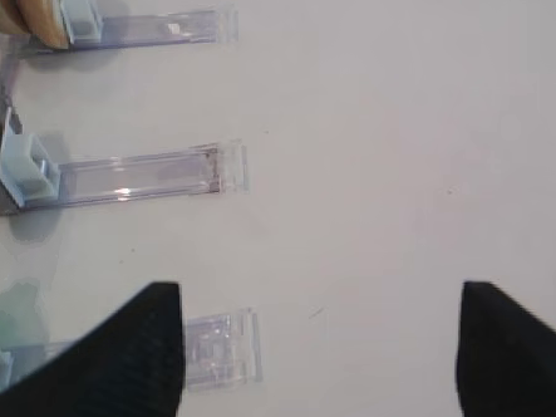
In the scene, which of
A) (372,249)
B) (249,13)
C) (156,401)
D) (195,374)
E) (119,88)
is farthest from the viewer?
(249,13)

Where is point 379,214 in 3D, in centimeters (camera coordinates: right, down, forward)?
(6.4, 0.4, 37.9)

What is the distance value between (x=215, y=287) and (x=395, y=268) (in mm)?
106

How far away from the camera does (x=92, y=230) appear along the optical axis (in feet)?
1.27

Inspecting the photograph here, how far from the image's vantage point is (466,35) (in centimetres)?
46.8

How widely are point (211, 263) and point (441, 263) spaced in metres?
0.14

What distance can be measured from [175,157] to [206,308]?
115 millimetres

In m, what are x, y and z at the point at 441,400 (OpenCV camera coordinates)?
(0.084, 0.098, 0.312)

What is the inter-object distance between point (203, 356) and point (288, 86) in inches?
8.22

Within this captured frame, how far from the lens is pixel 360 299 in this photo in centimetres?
34.7

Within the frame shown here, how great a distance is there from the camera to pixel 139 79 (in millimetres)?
462

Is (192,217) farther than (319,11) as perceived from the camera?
No

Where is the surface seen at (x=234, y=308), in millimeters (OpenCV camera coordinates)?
(-25, 56, 349)

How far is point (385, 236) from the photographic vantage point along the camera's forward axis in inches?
14.53

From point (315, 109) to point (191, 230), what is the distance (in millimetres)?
127

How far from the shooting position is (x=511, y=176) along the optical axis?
1.272 ft

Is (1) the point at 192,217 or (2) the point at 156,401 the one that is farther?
(1) the point at 192,217

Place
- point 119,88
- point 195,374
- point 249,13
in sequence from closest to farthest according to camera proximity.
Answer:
point 195,374 < point 119,88 < point 249,13

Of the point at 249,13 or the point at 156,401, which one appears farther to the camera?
the point at 249,13

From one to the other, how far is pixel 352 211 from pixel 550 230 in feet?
0.40

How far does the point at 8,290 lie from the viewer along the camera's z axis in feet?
1.21

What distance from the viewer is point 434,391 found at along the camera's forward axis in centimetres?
31.5

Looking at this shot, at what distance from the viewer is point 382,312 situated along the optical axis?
0.34 metres
